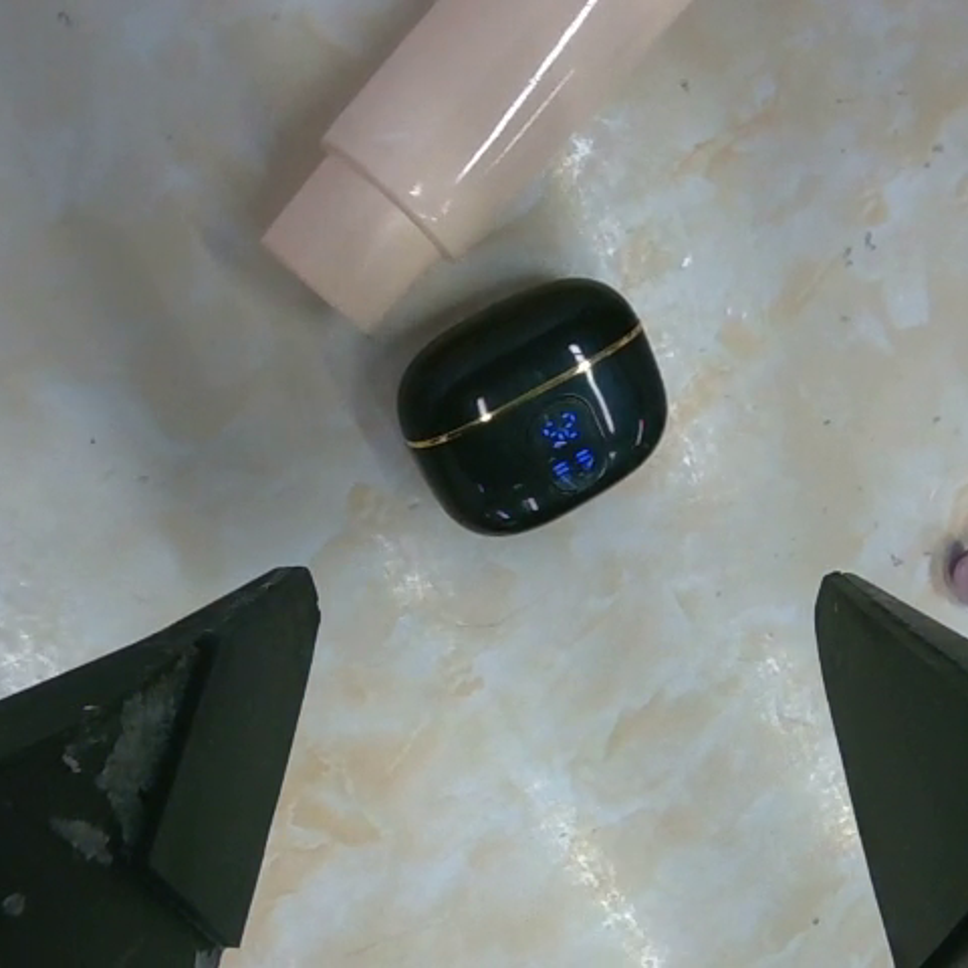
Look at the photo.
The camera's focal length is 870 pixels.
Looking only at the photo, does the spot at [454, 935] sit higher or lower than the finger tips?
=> Lower.
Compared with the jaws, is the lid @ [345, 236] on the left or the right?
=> Left.
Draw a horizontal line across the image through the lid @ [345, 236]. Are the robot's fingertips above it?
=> No.
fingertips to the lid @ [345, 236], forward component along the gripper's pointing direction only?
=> 4.4 cm.
